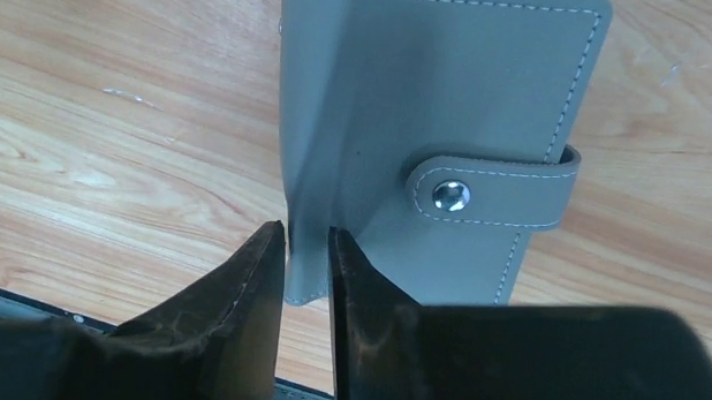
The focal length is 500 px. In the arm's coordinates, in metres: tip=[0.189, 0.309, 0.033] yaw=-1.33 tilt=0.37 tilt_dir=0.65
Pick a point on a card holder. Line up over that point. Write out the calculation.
Card holder: pixel (439, 59)
Going straight down, the gripper lands at: (304, 234)
Error right in the picture ≈ 0.035 m
Error up in the picture ≈ 0.054 m
Picture right, in the arm's axes = (cos(yaw), sin(yaw)) = (cos(-1.33), sin(-1.33)) = (0.238, -0.971)
Picture up, in the arm's axes = (-sin(yaw), cos(yaw)) = (0.971, 0.238)
Move = error right * picture right + error up * picture up = 0.035 * (0.238, -0.971) + 0.054 * (0.971, 0.238) = (0.061, -0.021) m
Target = tip + move = (0.189, 0.309) + (0.061, -0.021) = (0.250, 0.288) m
Length of the move = sqrt(0.061^2 + (-0.021)^2) = 0.065 m
Lined up before the move (within 0.02 m)? 0.065 >= 0.02, so no
